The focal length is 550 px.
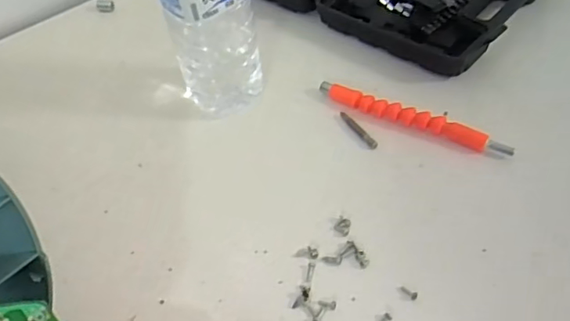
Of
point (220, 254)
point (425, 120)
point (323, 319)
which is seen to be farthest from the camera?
point (425, 120)

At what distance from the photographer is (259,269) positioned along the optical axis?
0.388 m

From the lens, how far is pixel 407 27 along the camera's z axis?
20.74 inches

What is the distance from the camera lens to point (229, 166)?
0.450 meters

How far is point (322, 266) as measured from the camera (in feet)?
1.259

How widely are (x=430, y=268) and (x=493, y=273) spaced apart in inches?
1.65

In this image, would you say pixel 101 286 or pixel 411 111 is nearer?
pixel 101 286

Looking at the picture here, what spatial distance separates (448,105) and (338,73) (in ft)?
0.338

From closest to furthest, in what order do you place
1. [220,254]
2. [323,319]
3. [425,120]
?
1. [323,319]
2. [220,254]
3. [425,120]

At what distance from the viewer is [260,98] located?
49.6 cm

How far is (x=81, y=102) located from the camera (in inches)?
20.16

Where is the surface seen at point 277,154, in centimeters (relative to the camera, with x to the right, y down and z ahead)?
(-0.6, -0.5, 45.6)

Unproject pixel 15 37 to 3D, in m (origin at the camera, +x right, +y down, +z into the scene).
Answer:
(-0.291, -0.132, 0.595)

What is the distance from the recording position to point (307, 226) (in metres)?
0.406

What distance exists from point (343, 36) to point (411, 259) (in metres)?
0.253

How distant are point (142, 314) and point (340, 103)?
23.8 centimetres

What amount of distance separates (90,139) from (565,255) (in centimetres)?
38.3

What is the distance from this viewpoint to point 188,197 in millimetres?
433

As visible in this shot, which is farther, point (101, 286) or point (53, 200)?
point (53, 200)

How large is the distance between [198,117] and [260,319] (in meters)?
0.200

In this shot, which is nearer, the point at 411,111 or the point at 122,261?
the point at 122,261

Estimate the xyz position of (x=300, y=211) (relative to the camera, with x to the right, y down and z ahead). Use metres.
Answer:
(0.011, 0.039, 0.416)

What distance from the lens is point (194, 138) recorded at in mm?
474
